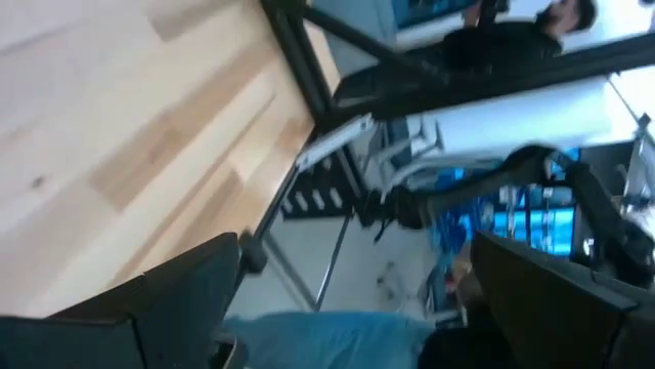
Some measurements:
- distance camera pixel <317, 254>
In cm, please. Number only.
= 213
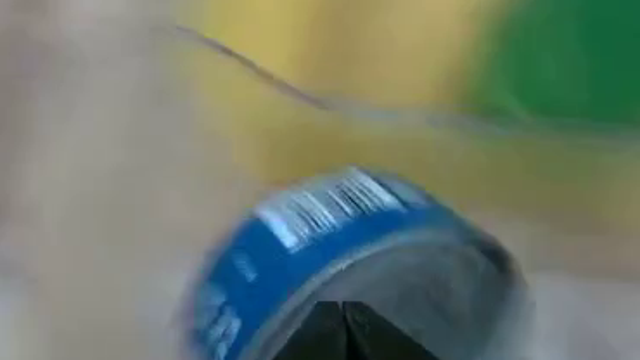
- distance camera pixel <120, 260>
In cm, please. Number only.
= 20
